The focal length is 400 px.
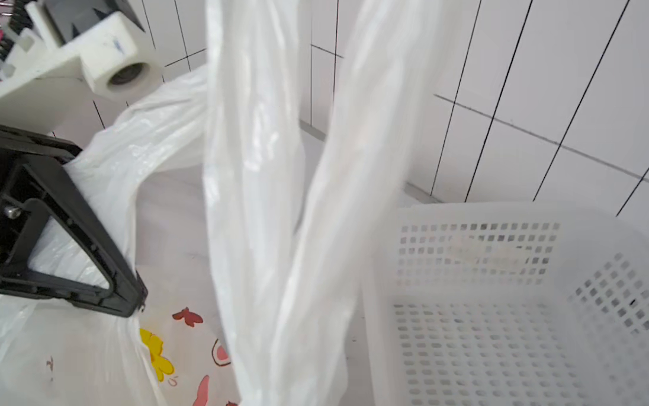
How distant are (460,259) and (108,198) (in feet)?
1.280

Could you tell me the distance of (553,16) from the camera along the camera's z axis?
1.412 ft

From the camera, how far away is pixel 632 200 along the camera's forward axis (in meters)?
0.449

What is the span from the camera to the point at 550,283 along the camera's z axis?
0.486 m

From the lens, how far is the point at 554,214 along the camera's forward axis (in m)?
0.450

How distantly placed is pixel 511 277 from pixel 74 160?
1.503 feet

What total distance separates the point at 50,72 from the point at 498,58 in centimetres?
46.2

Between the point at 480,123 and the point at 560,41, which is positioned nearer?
the point at 560,41

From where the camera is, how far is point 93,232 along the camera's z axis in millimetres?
171

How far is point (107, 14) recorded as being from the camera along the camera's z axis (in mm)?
167

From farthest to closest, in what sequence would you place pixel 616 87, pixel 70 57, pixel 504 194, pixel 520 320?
pixel 504 194 → pixel 520 320 → pixel 616 87 → pixel 70 57

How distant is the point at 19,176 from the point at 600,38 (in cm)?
48.3

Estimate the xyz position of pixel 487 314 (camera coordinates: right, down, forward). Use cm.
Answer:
(18.7, 12.3, 48.9)

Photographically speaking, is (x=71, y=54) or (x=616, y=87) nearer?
(x=71, y=54)

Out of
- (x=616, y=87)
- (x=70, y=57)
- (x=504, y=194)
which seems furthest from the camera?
(x=504, y=194)

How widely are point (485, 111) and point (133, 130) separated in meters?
0.457

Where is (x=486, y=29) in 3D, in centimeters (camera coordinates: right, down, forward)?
(17.9, -18.2, 48.2)

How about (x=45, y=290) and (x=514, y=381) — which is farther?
(x=514, y=381)

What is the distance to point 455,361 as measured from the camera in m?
0.445

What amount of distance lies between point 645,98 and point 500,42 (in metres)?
0.144

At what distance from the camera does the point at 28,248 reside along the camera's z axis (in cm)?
17.6

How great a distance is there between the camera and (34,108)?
17.7 centimetres

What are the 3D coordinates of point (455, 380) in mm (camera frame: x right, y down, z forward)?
(134, 174, 431)
